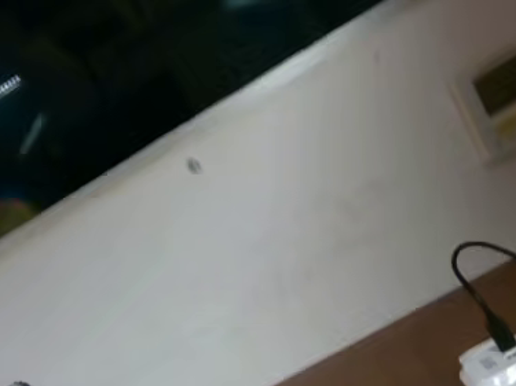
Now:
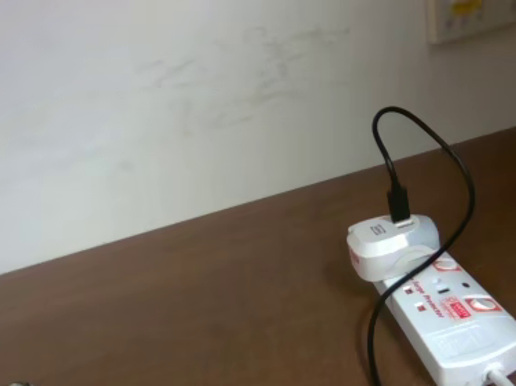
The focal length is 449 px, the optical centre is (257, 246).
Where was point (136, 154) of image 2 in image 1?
[240, 322]
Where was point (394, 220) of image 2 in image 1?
[502, 349]
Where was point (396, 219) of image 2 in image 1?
[504, 348]
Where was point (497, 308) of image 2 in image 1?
out of view
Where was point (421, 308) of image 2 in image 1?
out of view
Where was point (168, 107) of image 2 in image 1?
[260, 276]
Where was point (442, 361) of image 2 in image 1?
out of view
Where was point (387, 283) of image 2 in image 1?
out of view
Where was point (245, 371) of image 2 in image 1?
out of view
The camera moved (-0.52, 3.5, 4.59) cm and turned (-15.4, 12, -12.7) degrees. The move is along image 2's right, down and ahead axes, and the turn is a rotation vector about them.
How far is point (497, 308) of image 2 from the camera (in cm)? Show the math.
In image 1: out of view, so can't triangulate
Depth by eye ≈ 30.8 cm
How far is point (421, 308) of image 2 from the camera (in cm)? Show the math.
In image 1: out of view, so can't triangulate
Depth by eye ≈ 32.3 cm
